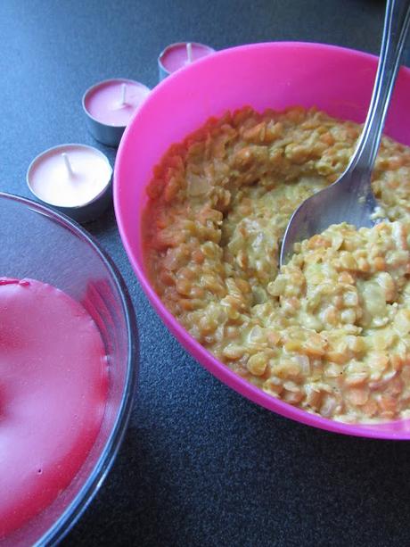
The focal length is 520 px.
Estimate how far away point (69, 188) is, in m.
0.234
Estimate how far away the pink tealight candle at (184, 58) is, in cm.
29.4
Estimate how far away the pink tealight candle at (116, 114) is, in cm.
26.6
